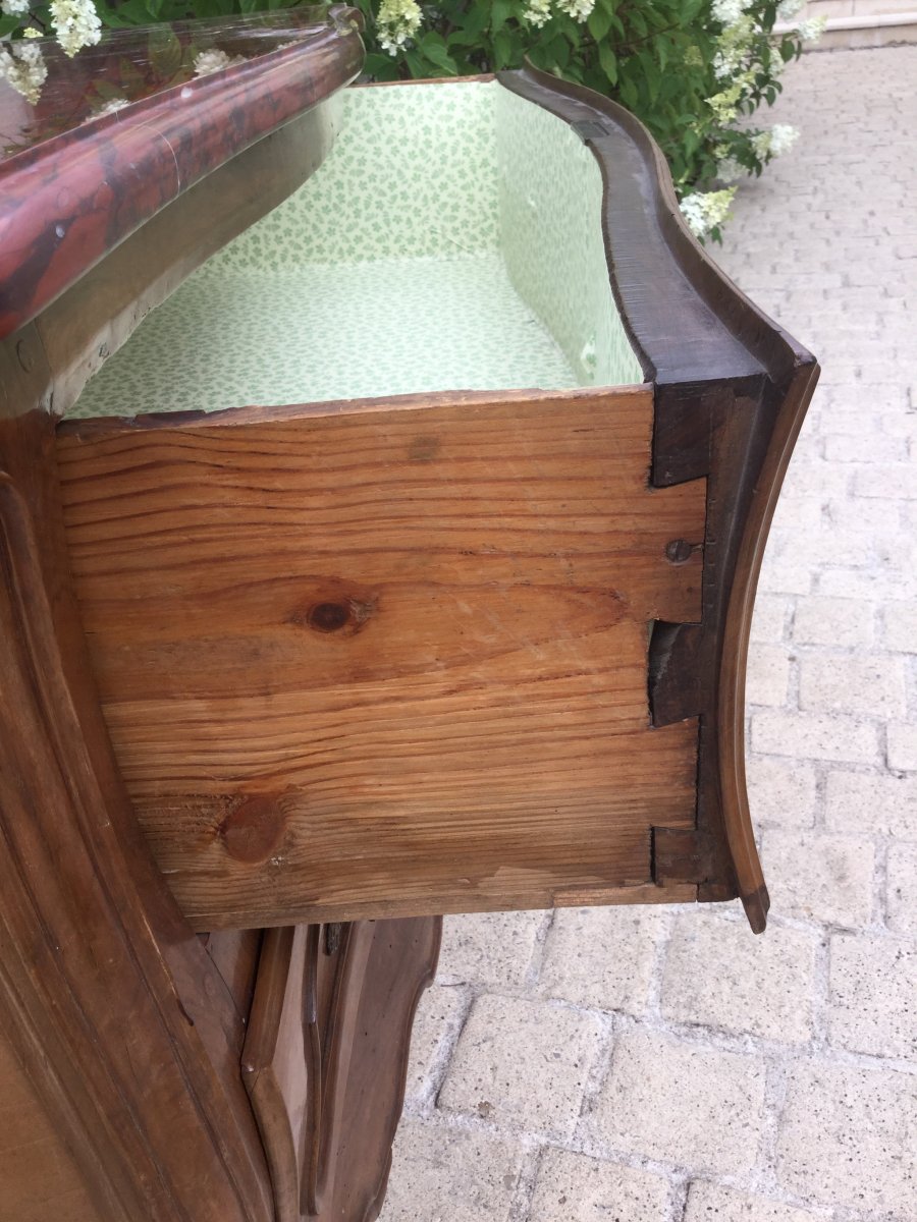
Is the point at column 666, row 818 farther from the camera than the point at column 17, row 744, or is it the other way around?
point at column 666, row 818
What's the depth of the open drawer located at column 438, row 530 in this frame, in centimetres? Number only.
62
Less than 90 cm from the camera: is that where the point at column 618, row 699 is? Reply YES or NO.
YES
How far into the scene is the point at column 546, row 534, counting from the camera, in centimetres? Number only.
63
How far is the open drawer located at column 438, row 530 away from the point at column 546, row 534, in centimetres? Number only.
4
